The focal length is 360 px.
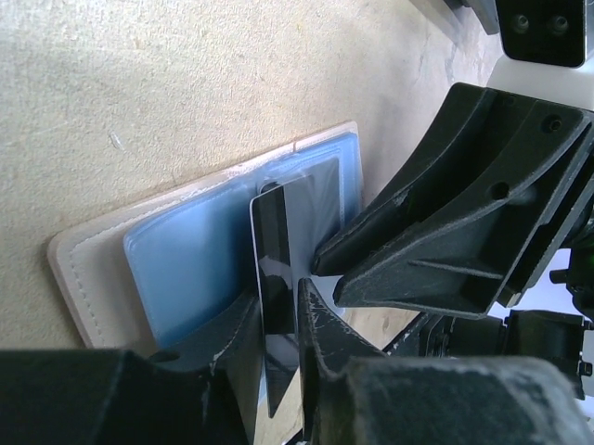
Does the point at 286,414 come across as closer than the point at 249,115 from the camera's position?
No

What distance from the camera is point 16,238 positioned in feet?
0.266

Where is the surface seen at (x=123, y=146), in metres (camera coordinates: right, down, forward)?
(-0.049, -0.022, 0.098)

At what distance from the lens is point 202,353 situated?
0.073 m

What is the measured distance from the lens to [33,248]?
8.4 cm

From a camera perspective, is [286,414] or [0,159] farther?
[286,414]

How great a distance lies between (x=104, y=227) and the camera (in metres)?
0.097

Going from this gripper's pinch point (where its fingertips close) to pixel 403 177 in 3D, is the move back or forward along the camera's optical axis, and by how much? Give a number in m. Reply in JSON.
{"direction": "forward", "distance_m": 0.031}

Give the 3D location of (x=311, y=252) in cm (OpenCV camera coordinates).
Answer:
(0.5, 1.2, 16.7)

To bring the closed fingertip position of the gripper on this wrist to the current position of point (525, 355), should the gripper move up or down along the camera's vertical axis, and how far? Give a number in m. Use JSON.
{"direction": "down", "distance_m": 0.113}

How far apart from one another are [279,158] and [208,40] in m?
0.053

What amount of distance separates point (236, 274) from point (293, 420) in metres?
0.111

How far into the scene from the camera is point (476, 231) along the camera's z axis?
166mm

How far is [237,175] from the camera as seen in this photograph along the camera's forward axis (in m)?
0.132

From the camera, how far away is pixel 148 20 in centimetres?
9.8

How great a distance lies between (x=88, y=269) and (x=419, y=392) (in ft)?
0.304

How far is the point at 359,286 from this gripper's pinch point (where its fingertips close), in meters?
0.033

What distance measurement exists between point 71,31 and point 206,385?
86 mm

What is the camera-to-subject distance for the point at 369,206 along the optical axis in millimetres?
176

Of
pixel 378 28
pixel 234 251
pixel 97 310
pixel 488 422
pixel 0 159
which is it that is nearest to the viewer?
pixel 488 422

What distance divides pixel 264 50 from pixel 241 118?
0.093 feet

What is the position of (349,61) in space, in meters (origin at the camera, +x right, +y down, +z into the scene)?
(0.025, -0.086, 0.188)

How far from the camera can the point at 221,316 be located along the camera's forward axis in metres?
0.098

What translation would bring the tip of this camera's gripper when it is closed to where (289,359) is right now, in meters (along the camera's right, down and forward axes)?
(0.003, 0.034, 0.011)

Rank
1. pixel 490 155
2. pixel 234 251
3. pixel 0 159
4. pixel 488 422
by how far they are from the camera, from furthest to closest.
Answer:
pixel 490 155 → pixel 234 251 → pixel 0 159 → pixel 488 422

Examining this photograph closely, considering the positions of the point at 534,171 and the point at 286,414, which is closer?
the point at 534,171

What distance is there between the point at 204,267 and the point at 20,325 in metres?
0.052
